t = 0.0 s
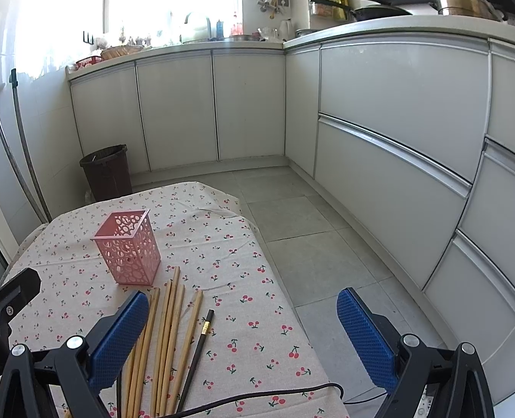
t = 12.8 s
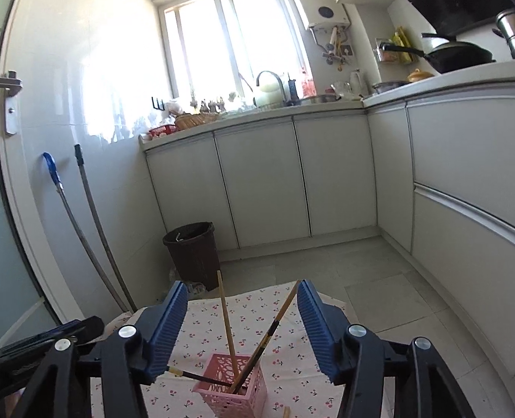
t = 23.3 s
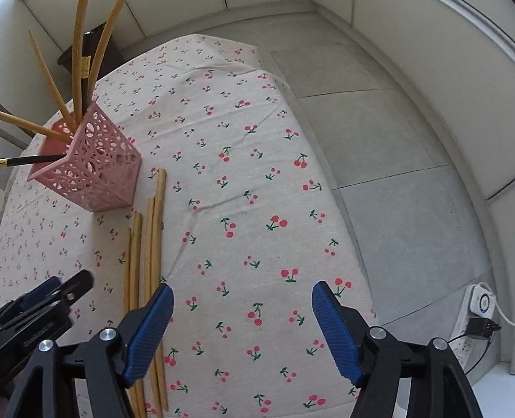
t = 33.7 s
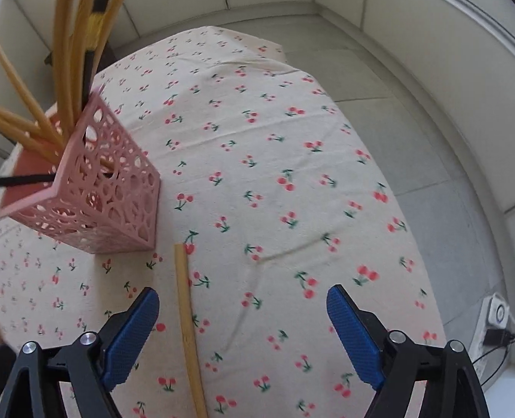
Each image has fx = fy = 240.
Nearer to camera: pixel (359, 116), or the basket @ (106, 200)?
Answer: basket @ (106, 200)
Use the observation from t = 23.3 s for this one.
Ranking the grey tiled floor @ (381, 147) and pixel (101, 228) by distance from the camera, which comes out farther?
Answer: grey tiled floor @ (381, 147)
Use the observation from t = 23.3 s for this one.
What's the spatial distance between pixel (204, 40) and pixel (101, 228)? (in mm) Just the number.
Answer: 378
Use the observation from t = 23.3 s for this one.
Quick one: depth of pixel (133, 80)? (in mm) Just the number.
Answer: 326
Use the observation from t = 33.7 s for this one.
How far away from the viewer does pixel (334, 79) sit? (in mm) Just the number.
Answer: 610
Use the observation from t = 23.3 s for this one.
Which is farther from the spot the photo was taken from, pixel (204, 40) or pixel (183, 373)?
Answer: pixel (204, 40)
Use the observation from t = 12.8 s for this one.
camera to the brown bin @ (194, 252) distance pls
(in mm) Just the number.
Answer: 1016
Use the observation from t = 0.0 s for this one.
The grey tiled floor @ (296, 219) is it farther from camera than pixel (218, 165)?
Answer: no
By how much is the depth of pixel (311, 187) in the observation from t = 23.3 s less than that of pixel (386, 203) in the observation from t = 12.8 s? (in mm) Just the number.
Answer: 878
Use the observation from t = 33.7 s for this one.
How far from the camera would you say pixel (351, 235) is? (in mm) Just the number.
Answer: 157
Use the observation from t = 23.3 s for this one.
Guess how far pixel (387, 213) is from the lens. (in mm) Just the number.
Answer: 455
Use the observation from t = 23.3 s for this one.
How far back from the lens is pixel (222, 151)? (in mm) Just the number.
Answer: 238
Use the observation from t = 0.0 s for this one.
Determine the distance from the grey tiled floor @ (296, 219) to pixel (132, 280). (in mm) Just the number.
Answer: 749
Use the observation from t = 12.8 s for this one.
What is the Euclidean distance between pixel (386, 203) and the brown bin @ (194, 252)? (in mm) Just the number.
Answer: 981
